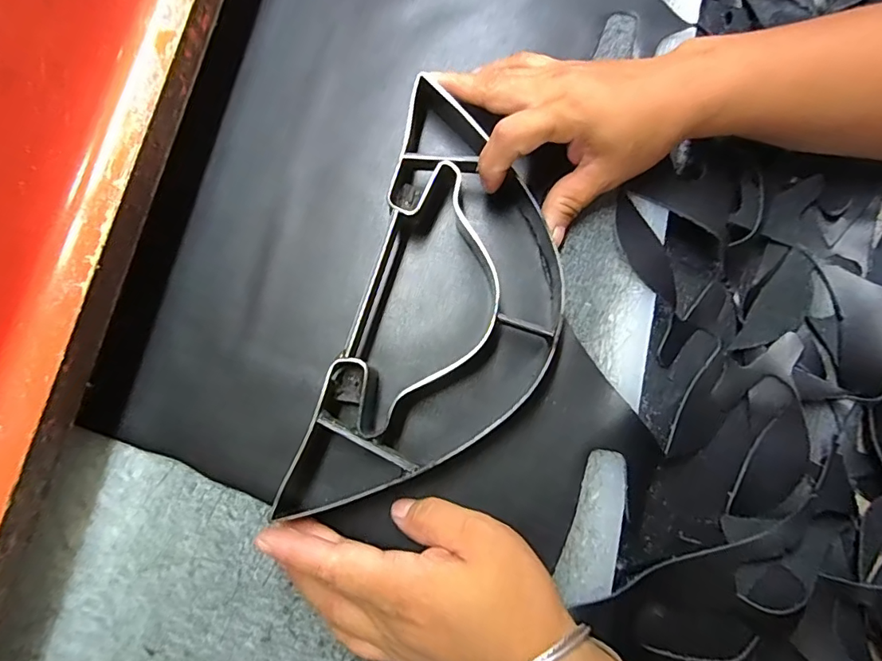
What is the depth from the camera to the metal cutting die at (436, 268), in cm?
29.4
